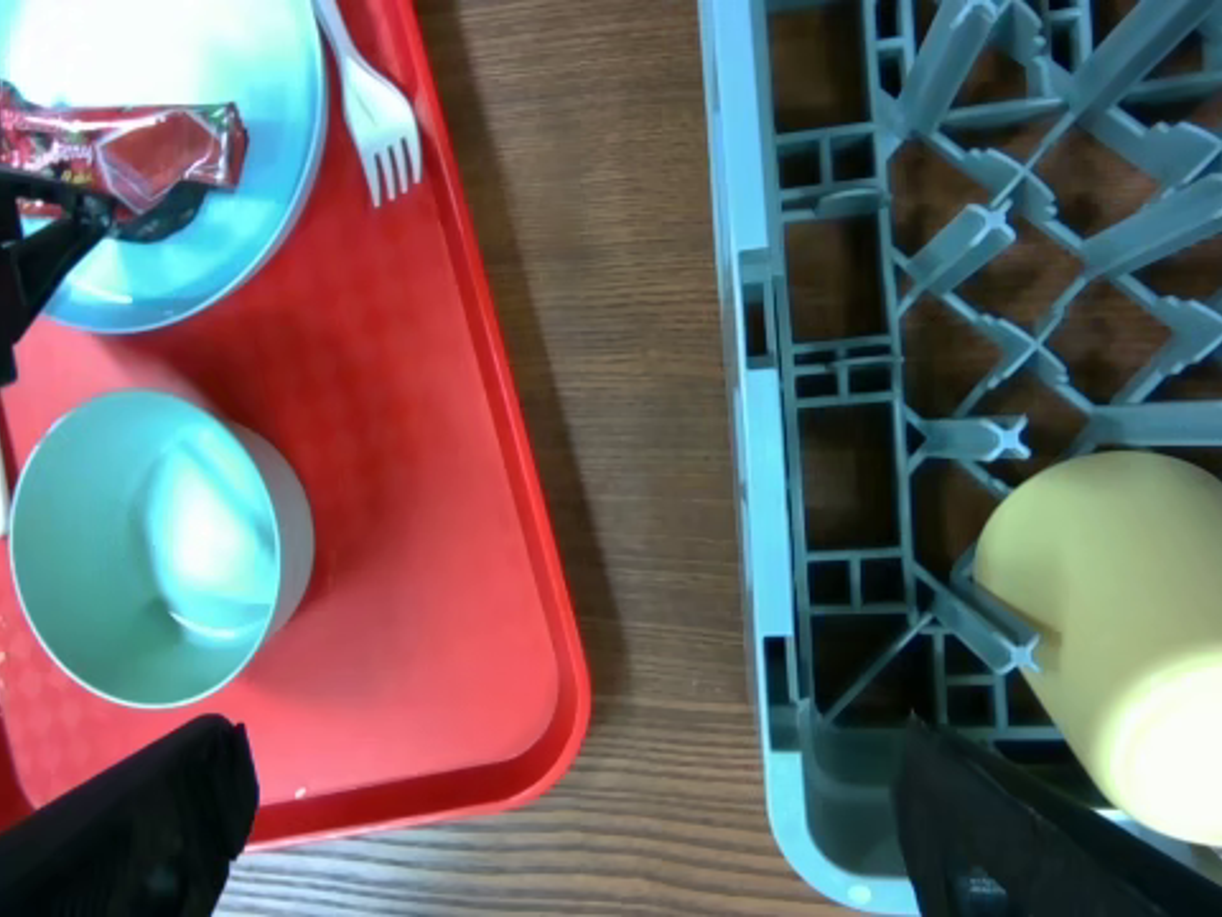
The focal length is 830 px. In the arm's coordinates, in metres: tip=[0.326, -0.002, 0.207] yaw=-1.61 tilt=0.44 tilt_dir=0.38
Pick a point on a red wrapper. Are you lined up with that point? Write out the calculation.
Red wrapper: pixel (126, 151)
Where the gripper would land: (686, 536)
Error right in the image ≈ -0.212 m
Error up in the image ≈ 0.146 m
Image right, in the arm's axes = (cos(yaw), sin(yaw)) = (cos(-1.61), sin(-1.61)) = (-0.039, -0.999)
Image up, in the arm's axes = (-sin(yaw), cos(yaw)) = (0.999, -0.039)
Move = error right × image right + error up × image up = -0.212 × (-0.039, -0.999) + 0.146 × (0.999, -0.039) = (0.154, 0.206) m
Goal = tip + move = (0.326, -0.002) + (0.154, 0.206) = (0.480, 0.204) m
Length of the move = √(0.154² + 0.206²) = 0.257 m
Lined up (within 0.02 m)? 0.257 ≥ 0.02, so no
